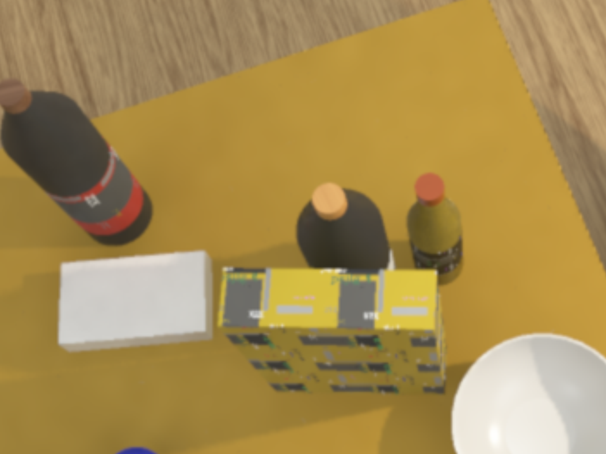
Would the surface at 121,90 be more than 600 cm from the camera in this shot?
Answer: no
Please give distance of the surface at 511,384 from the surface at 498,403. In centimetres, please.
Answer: 2.7 cm
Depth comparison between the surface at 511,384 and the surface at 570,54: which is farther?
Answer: the surface at 570,54
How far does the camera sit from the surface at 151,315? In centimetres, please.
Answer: 124.4 cm
